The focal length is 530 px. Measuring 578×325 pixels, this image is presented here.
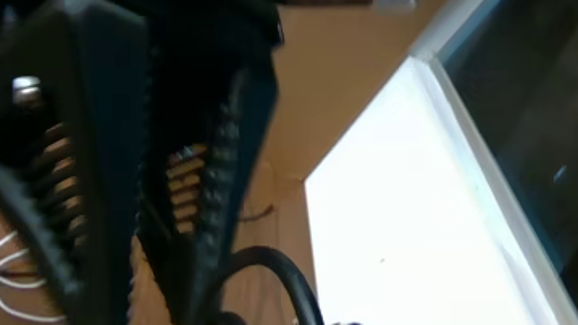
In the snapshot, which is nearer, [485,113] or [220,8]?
[220,8]

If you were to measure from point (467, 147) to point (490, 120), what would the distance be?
101mm

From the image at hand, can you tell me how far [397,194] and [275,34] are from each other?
682 millimetres

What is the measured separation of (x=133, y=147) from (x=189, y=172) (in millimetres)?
47

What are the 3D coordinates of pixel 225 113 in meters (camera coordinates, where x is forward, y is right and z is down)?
(0.161, -0.019, -0.014)

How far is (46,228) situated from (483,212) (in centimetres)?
61.3

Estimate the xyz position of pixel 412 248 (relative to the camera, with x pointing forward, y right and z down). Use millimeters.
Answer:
(745, 180, 124)

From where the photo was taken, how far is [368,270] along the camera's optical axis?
81.7cm

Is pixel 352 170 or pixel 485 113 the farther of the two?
pixel 352 170

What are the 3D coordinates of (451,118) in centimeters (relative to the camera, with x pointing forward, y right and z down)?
(82.3, 25.7, -6.8)

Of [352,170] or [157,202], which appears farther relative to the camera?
[352,170]

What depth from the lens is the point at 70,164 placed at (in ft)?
0.396

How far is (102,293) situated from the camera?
0.123 m

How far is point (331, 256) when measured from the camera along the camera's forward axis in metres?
0.930

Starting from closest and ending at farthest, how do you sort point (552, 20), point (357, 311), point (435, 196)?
point (435, 196) → point (357, 311) → point (552, 20)

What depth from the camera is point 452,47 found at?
0.965 metres

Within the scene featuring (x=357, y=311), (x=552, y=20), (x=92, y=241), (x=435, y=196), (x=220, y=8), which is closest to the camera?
(x=92, y=241)

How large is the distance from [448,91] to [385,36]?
0.510 ft

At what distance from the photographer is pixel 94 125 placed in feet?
0.381

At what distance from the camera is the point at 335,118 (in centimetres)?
105.5

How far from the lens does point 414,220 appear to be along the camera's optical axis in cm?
76.9

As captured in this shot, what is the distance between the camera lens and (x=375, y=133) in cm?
97.5

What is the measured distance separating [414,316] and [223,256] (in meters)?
0.587
